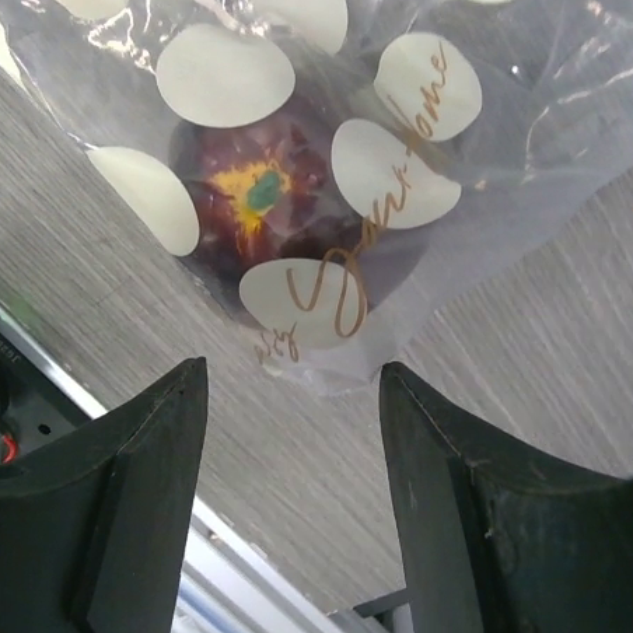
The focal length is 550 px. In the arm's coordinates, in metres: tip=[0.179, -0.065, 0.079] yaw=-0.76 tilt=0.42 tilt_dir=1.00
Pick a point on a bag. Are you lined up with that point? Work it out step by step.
Bag: at (345, 137)
Where the gripper would land: (309, 265)
Gap right in the picture ≈ 0.012 m
Gap up in the picture ≈ 0.063 m
Picture right, in the arm's axes = (cos(yaw), sin(yaw)) = (cos(-0.76), sin(-0.76)) = (0.725, -0.689)
Picture up, in the arm's axes = (-sin(yaw), cos(yaw)) = (0.689, 0.725)
Move = gap right · picture right + gap up · picture up = 0.012 · (0.725, -0.689) + 0.063 · (0.689, 0.725) = (0.052, 0.037) m
Target = tip + move = (0.179, -0.065) + (0.052, 0.037) = (0.231, -0.028) m
Distance to move = √(0.052² + 0.037²) = 0.064 m
Lined up (within 0.02 m)? 0.064 ≥ 0.02, so no
